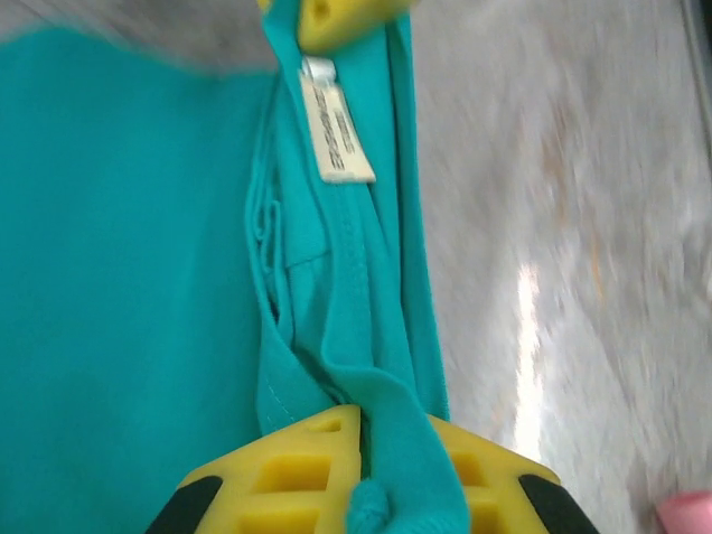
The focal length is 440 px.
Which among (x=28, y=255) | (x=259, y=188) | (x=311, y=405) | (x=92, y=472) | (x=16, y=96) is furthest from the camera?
(x=16, y=96)

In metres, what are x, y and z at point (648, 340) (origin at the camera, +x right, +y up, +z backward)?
(0.127, -0.032, -0.187)

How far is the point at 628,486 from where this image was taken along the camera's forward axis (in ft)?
0.537

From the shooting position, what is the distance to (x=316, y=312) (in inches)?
4.15

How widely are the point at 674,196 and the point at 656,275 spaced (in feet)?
0.159

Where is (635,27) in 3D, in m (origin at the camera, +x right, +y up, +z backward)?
(0.171, 0.146, -0.263)

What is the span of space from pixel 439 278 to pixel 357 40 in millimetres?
100

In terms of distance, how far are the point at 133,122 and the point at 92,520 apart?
0.165 m

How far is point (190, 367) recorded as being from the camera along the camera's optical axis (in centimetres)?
16.3

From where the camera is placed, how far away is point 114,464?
151 mm

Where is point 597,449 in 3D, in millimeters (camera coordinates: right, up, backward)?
(94, -71, -168)

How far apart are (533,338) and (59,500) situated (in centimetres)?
18.5

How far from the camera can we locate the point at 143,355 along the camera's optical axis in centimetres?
16.7

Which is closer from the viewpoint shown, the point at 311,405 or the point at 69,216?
the point at 311,405

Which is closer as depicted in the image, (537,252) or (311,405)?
(311,405)

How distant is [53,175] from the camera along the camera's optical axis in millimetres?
191

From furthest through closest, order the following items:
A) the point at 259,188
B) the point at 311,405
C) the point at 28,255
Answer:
the point at 28,255, the point at 259,188, the point at 311,405

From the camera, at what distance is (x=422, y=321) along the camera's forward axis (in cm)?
11.4

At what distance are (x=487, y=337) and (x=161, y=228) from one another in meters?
0.146

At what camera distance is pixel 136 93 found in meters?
0.214

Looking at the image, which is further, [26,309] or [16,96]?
[16,96]

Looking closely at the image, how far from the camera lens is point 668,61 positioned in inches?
9.98

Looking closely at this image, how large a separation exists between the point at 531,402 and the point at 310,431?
0.126 meters
